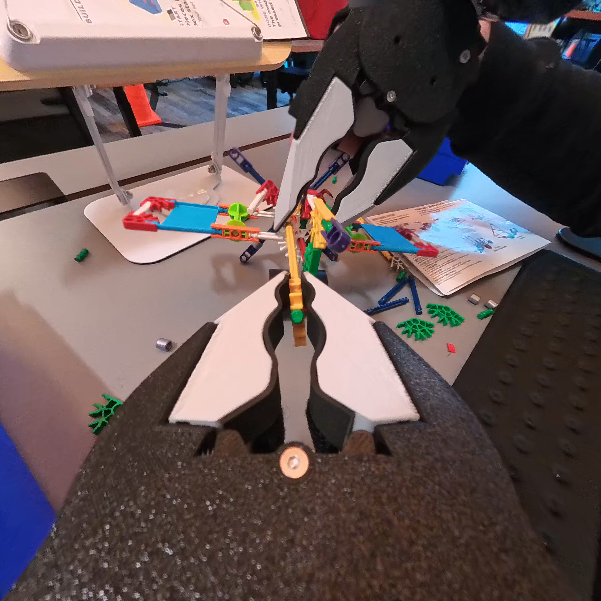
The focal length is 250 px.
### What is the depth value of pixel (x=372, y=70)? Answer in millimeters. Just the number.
147

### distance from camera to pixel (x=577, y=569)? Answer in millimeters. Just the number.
136

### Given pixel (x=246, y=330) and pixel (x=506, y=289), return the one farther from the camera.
pixel (x=506, y=289)

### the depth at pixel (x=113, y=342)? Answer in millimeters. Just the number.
223

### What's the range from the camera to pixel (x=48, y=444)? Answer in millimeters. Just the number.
172

